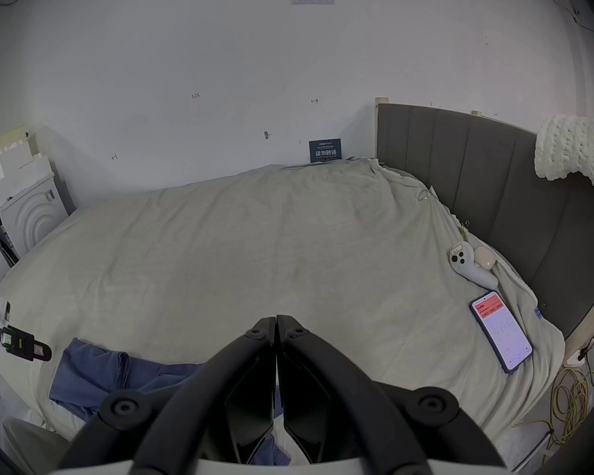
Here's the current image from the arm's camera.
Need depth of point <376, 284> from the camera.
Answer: I'd say 0.404 m.
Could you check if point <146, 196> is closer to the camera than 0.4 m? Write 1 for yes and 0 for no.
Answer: 0
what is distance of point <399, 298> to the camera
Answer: Maybe 0.370 m.
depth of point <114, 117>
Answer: 0.832 m from the camera.
